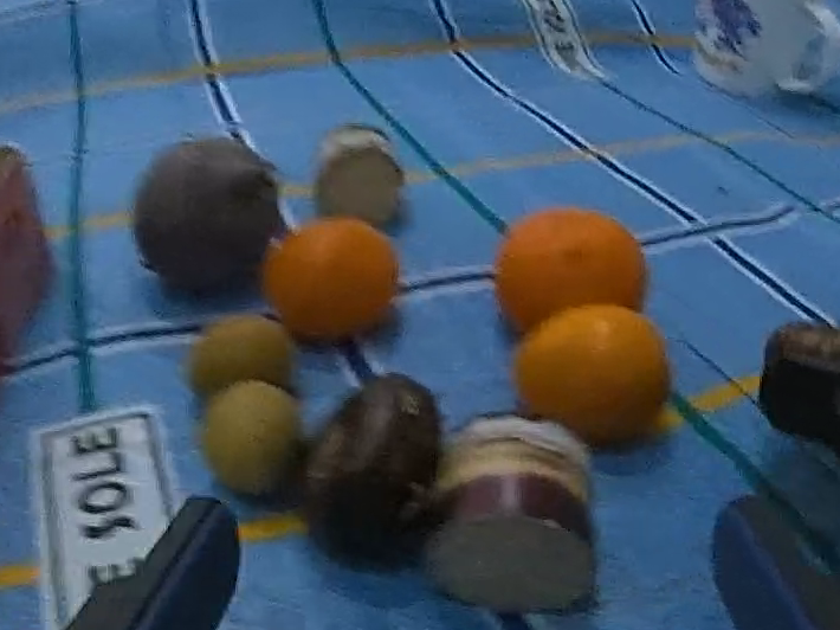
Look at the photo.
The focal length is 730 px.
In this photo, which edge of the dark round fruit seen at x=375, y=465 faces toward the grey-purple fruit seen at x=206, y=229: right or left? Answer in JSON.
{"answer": "left"}

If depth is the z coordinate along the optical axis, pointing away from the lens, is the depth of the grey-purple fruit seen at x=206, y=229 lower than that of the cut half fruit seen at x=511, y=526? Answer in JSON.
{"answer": "no"}

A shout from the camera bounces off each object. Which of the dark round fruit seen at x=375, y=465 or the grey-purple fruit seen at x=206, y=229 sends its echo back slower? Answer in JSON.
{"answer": "the grey-purple fruit"}

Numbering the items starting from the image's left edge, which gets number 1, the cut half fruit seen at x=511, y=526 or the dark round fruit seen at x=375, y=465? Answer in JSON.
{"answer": "the dark round fruit"}

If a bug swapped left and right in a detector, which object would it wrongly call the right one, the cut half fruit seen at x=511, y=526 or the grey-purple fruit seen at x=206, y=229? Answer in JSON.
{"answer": "the grey-purple fruit"}

